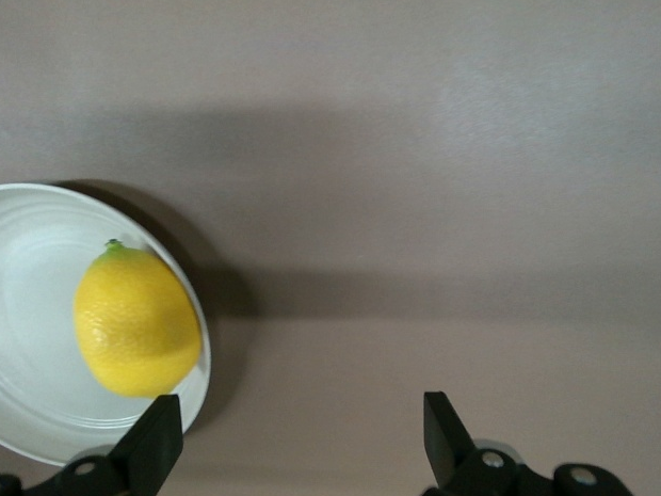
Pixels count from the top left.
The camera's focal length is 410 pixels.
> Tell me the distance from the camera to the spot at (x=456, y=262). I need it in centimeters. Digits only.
25.1
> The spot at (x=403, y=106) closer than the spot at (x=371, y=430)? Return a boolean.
True
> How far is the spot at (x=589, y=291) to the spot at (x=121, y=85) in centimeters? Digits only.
30.5
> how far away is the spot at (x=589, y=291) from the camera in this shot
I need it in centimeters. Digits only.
24.8
